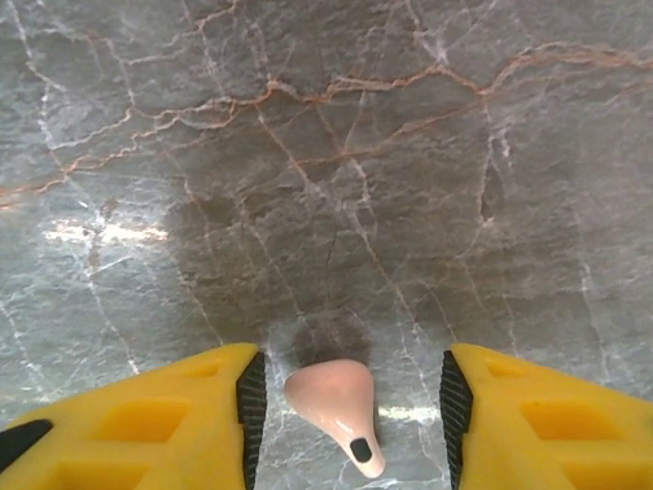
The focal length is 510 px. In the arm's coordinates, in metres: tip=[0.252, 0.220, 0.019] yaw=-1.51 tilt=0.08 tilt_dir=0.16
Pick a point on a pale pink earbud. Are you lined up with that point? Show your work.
Pale pink earbud: pixel (328, 393)
Spot straight below the gripper: (354, 365)
Error right in the picture: about -0.004 m
Error up in the picture: about -0.004 m
Picture right, in the arm's axes = (cos(yaw), sin(yaw)) = (cos(-1.51), sin(-1.51)) = (0.061, -0.998)
Picture up, in the arm's axes = (-sin(yaw), cos(yaw)) = (0.998, 0.061)
Move = error right * picture right + error up * picture up = -0.004 * (0.061, -0.998) + (-0.004) * (0.998, 0.061) = (-0.004, 0.004) m
Goal = tip + move = (0.252, 0.220) + (-0.004, 0.004) = (0.248, 0.224) m
Distance to move = sqrt((-0.004)^2 + 0.004^2) = 0.006 m
Lined up (within 0.02 m)? 0.006 < 0.02, so yes
